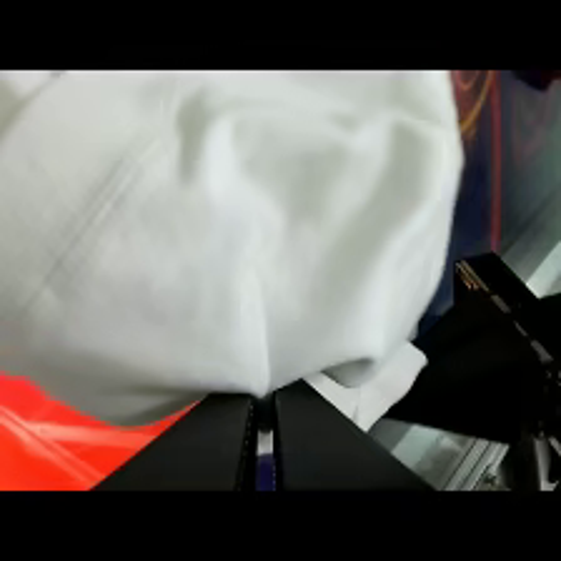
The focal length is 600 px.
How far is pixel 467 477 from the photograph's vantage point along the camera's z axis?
51.0 centimetres

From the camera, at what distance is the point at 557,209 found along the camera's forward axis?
0.57m

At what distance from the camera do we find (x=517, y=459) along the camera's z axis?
1.878 ft

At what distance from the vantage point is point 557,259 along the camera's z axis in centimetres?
60.3

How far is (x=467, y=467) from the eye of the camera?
516 mm
